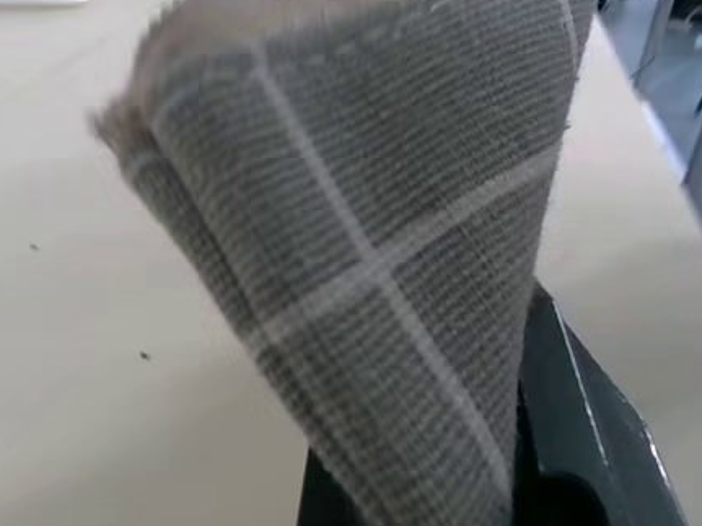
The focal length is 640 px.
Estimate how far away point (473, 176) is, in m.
0.06
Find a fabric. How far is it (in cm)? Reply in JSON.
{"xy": [339, 139], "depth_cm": 5.2}
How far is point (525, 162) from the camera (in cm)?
6.1
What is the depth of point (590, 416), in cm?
6.4
